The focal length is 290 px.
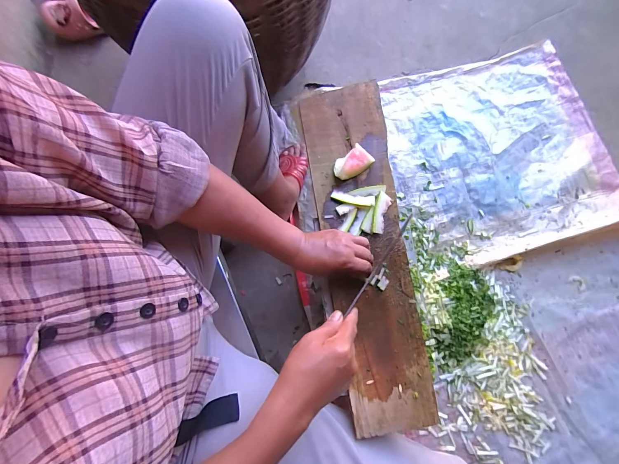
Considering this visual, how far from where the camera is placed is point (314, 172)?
0.550 meters

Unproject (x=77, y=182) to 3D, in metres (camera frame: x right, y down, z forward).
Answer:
(-0.183, -0.039, 0.233)

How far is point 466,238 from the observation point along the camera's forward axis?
2.460ft

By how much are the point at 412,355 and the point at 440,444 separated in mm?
332

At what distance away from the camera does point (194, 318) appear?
0.302 m

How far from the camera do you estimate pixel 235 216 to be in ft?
1.226

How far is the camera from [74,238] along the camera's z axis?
0.684 feet

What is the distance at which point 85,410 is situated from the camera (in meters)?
0.191

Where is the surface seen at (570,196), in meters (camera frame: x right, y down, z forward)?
(0.657, -0.090, 0.742)

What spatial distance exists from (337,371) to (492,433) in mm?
573

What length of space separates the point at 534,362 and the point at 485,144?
550 millimetres

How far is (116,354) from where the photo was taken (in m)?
0.227

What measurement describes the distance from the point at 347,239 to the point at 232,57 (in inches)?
11.11

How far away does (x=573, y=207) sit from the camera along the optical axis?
734mm

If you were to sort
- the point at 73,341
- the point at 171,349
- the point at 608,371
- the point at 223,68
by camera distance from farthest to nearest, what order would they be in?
the point at 608,371 → the point at 223,68 → the point at 171,349 → the point at 73,341

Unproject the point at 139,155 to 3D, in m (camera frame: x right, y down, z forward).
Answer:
(-0.153, -0.069, 0.265)

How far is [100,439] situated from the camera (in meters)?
0.188

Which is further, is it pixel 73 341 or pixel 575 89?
pixel 575 89

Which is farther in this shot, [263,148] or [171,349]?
[263,148]

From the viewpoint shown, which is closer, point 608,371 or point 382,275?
point 382,275

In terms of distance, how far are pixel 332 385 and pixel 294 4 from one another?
0.573 m

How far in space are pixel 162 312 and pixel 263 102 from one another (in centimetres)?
31.2

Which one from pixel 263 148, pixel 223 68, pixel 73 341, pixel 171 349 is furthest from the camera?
pixel 263 148
